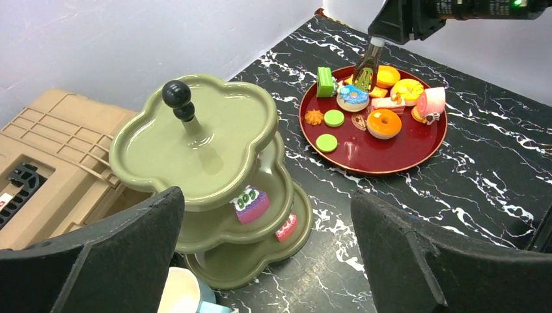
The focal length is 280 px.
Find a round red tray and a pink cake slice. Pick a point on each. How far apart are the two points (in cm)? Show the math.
Round red tray: pixel (364, 154), depth ≈ 57.1 cm
Pink cake slice: pixel (252, 203), depth ≈ 37.2 cm
Difference across the image ≈ 22.6 cm
Depth difference = 57.1 − 37.2 = 19.9 cm
Total distance = √(difference across the image² + depth difference²) = √(22.6² + 19.9²) = 30.1 cm
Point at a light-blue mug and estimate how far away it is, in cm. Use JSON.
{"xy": [189, 296], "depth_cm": 37.2}
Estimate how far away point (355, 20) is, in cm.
83.6
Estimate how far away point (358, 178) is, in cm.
55.0
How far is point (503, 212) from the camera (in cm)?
47.8
